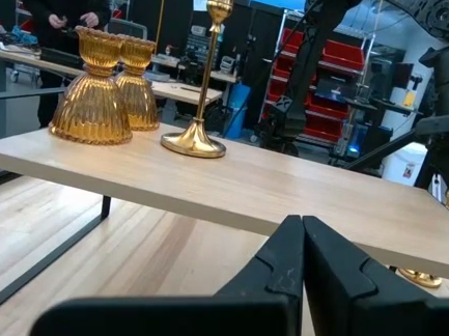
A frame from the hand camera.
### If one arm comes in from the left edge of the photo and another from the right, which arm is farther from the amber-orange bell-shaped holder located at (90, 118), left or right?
Right

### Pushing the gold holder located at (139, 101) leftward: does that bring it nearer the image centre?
No

